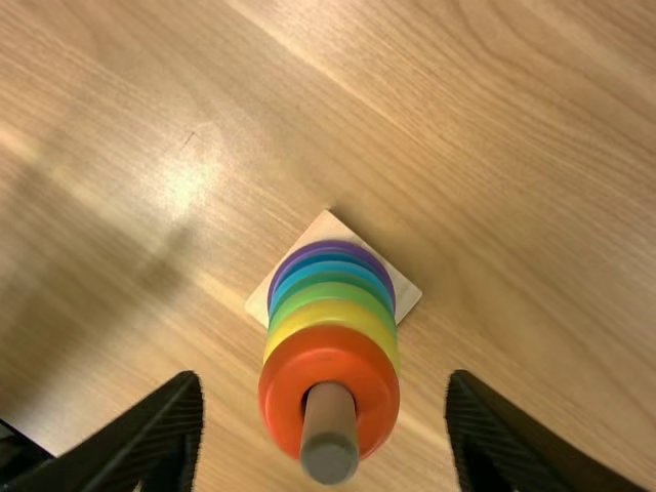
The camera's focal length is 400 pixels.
(1) What's the depth of the point at (460, 94) in this frame? [cm] Digits only.
Solution: 26
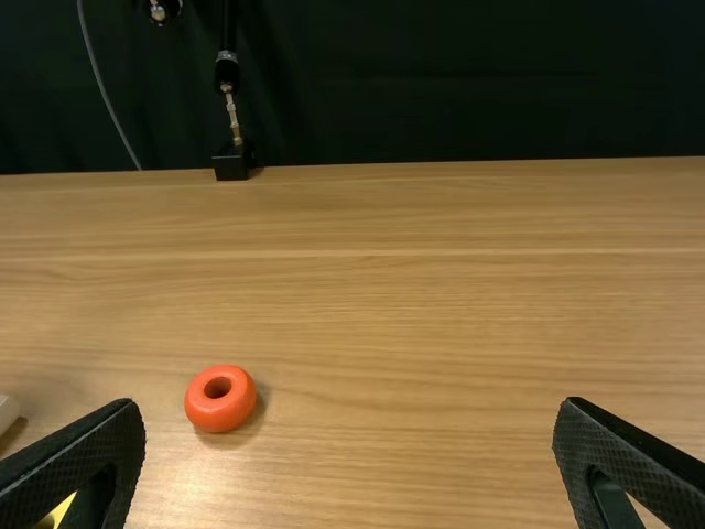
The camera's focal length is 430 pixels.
(2) What's the depth of the point at (362, 257) in this frame? [cm] Digits only.
Solution: 41
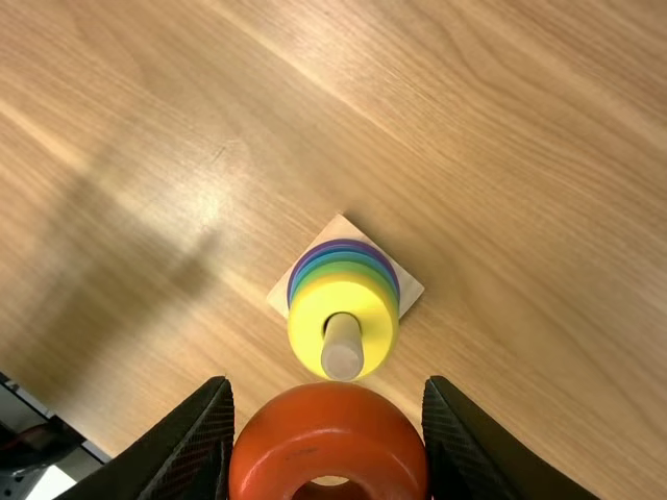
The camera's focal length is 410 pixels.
(3) What's the depth of the point at (340, 443) in this frame? [cm] Digits only.
Solution: 7
